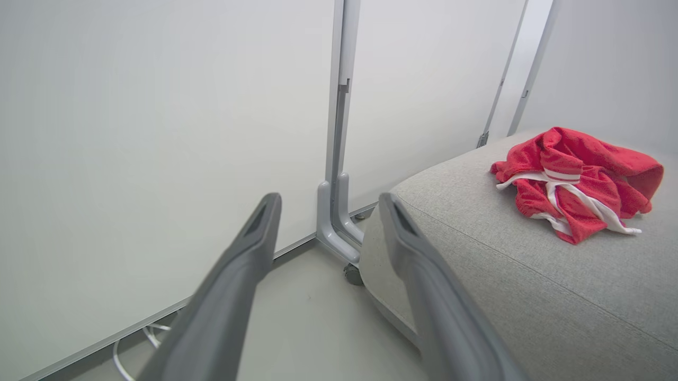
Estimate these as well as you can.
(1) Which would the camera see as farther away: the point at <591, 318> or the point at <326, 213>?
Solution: The point at <326, 213>
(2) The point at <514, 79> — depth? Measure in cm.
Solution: 126.0 cm
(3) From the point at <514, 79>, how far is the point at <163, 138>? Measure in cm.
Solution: 149.9 cm
